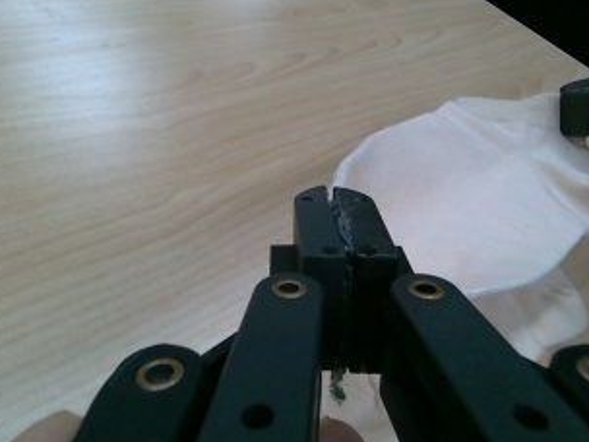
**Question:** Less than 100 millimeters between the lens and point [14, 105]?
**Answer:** no

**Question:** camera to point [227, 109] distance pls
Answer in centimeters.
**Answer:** It's roughly 26.9 centimeters from the lens.

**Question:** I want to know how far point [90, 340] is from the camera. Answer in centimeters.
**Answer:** Roughly 16.2 centimeters from the viewpoint.

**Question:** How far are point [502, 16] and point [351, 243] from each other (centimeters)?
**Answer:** roughly 54.7 centimeters

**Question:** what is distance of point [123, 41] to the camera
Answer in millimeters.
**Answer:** 286 millimeters.

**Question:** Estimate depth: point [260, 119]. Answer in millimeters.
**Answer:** 271 millimeters.

